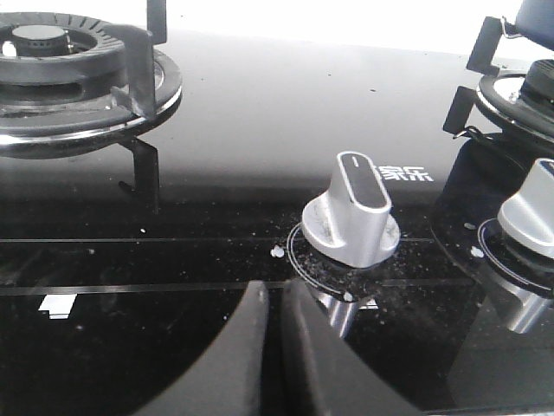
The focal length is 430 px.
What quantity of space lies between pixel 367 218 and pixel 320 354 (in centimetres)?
8.9

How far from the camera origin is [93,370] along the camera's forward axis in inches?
5.32

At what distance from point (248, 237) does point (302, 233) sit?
0.025 meters

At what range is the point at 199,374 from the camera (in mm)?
67

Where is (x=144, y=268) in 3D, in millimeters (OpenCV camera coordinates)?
(-54, 32, 175)

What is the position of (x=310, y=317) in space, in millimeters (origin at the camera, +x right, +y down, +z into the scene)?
(6, 25, 85)

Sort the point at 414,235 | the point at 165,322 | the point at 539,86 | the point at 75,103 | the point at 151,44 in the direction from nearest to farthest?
1. the point at 165,322
2. the point at 414,235
3. the point at 151,44
4. the point at 75,103
5. the point at 539,86

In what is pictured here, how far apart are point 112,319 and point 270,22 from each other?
472 mm

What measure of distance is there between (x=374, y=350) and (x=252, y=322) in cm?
8.4

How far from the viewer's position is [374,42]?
0.529m

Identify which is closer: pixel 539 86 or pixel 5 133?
pixel 5 133

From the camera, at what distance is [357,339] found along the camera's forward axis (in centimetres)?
15.6

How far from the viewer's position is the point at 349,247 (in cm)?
16.5

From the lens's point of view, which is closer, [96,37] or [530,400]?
[530,400]

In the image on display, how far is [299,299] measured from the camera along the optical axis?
0.093m

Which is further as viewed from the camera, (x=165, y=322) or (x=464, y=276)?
(x=464, y=276)

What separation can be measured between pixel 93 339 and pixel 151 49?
0.157m

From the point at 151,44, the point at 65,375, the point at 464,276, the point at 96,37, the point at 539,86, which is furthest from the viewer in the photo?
the point at 539,86

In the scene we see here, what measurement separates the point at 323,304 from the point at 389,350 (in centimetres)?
2.8

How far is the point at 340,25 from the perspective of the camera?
0.577 meters

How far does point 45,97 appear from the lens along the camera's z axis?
260 millimetres

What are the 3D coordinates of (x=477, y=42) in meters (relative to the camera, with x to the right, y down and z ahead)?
(0.189, -0.140, 0.407)

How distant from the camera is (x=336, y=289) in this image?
171 mm
